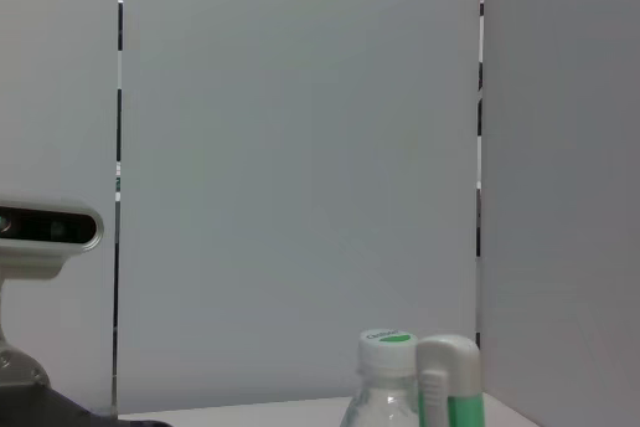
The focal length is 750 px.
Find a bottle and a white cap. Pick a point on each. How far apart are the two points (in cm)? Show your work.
Bottle: pixel (387, 401), depth ≈ 38.9 cm
White cap: pixel (387, 351), depth ≈ 38.6 cm
Gap in the image plane ≈ 2.6 cm
Depth gap = 38.9 - 38.6 = 0.3 cm
Distance = sqrt(gap in the image plane^2 + depth gap^2) = sqrt(2.6^2 + 0.3^2) = 2.6 cm
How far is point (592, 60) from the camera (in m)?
0.675
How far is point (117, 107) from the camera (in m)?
0.785
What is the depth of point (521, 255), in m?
0.775
